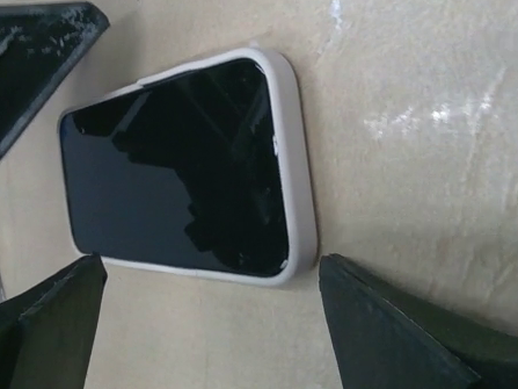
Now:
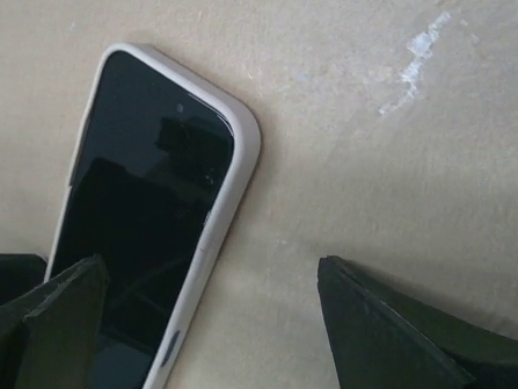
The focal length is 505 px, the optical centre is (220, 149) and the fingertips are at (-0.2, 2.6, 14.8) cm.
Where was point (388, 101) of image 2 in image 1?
[323, 40]
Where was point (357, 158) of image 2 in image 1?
[317, 95]
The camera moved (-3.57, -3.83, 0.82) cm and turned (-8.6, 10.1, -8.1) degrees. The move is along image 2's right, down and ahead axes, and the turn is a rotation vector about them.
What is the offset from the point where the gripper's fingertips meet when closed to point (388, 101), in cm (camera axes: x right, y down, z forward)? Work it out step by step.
In image 1: (323, 40)
Lens distortion: small
Corrected for the turn = (323, 40) rotated by (8.6, -10.1, 8.1) degrees = (255, -29)
Shift in x = 255 - 388 = -133 px
Pixels from centre = 255 - 220 = 35 px
Depth = (focal length × move right - pixels from centre × move ahead) / shift = (505 × (-3.57) - 35 × 0.82) / (-133) = (-1802.85 - 28.7) / (-133) = -1831.55 / (-133) = 13.8 cm
Right of the camera = (x - centre x) × depth / focal length = (388 - 220) × 13.8 / 505 = 4.6 cm
Down from the camera = (y - centre y) × depth / focal length = (101 - 149) × 13.8 / 505 = -1.3 cm
From the fingertips = (right, down, depth) - fingertips = (4.6, -1.3, 13.8) - (-0.2, 2.6, 14.8) = (4.8, -3.9, -1.0) cm
Is that point where the fingertips would close? no
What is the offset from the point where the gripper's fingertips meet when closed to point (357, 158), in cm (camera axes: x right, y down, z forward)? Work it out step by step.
In image 1: (317, 95)
Lens distortion: small
Corrected for the turn = (317, 95) rotated by (8.6, -10.1, 8.1) degrees = (240, 27)
Shift in y = 27 - 158 = -131 px
Pixels from centre = 27 - 149 = -122 px
Depth = (focal length × move down - pixels from centre × move ahead) / shift = (505 × (-3.83) - (-122) × 0.82) / (-131) = (-1934.15 - (-100.04)) / (-131) = -1834.11 / (-131) = 14.0 cm
Right of the camera = (x - centre x) × depth / focal length = (357 - 220) × 14.0 / 505 = 3.8 cm
Down from the camera = (y - centre y) × depth / focal length = (158 - 149) × 14.0 / 505 = 0.2 cm
From the fingertips = (right, down, depth) - fingertips = (3.8, 0.2, 14.0) - (-0.2, 2.6, 14.8) = (4.0, -2.4, -0.8) cm
Is that point where the fingertips would close? no
